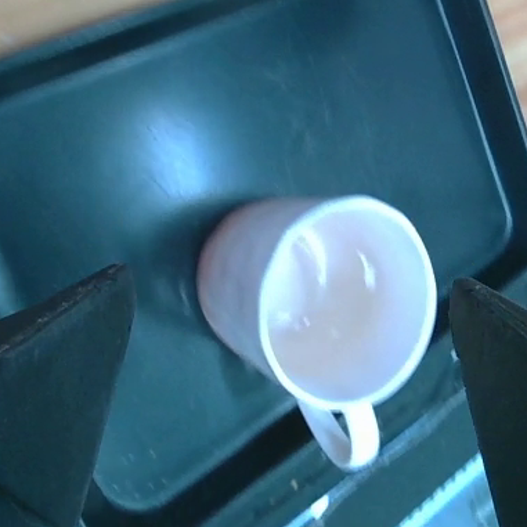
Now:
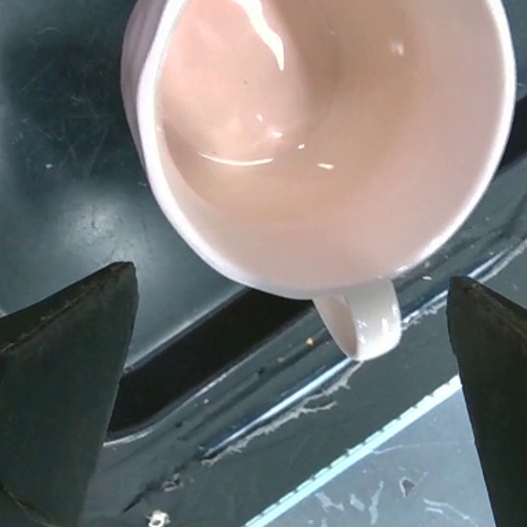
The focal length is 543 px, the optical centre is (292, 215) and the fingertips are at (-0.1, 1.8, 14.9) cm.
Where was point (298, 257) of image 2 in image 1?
[322, 387]
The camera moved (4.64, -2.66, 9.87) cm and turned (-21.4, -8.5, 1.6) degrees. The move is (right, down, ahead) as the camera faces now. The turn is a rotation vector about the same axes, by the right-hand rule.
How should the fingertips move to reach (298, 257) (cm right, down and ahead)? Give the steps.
In image 1: (322, 387)
Lens distortion: small
Corrected for the turn = (322, 387) rotated by (21.4, 8.5, -1.6) degrees = (404, 178)
Disparity in x = 404 - 298 = 106 px
Pixels from centre = 404 - 292 = 112 px
Depth = (focal length × move right - pixels from centre × move ahead) / disparity = (543 × 4.64 - 112 × 9.87) / 106 = (2519.52 - 1105.44) / 106 = 1414.08 / 106 = 13.3 cm
Right of the camera = (x - centre x) × depth / focal length = (298 - 292) × 13.3 / 543 = 0.1 cm
Down from the camera = (y - centre y) × depth / focal length = (257 - 215) × 13.3 / 543 = 1.0 cm
From the fingertips = (right, down, depth) - fingertips = (0.1, 1.0, 13.3) - (-0.1, 1.8, 14.9) = (0.2, -0.8, -1.6) cm
Between the fingers? maybe
